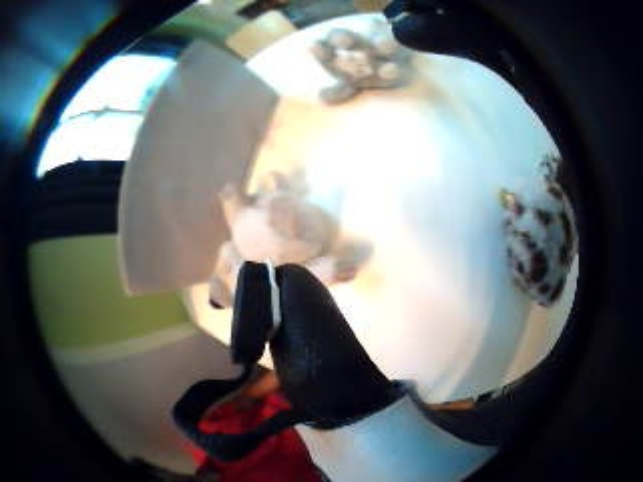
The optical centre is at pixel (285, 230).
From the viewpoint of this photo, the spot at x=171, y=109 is 4.8 inches away.
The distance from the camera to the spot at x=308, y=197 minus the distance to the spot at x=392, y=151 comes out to 2.1 inches.
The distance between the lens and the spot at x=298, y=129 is 6.9 inches.
